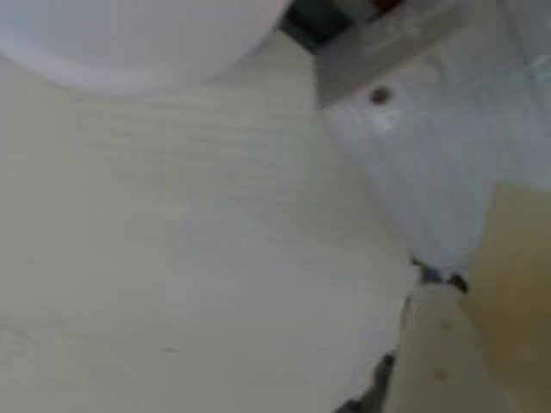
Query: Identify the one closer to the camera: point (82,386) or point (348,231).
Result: point (348,231)
